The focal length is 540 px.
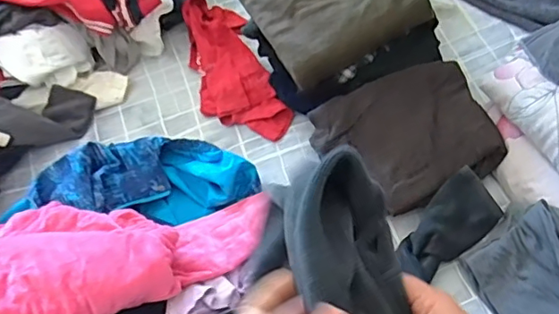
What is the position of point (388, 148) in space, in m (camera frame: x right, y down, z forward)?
(0.205, -0.014, 0.993)

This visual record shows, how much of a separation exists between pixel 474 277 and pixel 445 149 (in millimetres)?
245

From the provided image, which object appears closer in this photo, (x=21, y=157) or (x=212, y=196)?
(x=212, y=196)

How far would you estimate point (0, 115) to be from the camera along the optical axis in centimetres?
113.6

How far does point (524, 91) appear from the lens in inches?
35.26

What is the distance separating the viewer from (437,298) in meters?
0.33

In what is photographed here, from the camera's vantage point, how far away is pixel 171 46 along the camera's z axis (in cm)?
131.7

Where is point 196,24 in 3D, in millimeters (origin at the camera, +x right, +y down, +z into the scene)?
(-169, -282, 1281)

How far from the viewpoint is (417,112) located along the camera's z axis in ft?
3.29

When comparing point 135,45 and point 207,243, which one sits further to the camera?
point 135,45

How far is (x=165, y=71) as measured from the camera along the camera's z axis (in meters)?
1.28

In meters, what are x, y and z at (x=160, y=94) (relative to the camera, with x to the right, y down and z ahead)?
(-0.243, -0.127, 1.251)

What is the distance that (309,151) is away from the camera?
1.08 m

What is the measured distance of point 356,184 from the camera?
39.0 centimetres

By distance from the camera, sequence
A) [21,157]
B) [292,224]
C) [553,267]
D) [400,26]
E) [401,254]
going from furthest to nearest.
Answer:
[21,157], [400,26], [401,254], [553,267], [292,224]

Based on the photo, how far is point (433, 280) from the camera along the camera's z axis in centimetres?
89.4

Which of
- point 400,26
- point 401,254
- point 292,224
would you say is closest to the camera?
point 292,224

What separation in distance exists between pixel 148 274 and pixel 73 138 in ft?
1.58

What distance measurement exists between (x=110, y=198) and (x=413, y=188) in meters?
0.54

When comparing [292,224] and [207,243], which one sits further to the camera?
[207,243]

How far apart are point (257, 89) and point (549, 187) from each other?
0.62 metres

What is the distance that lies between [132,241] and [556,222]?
652mm

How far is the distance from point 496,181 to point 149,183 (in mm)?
645
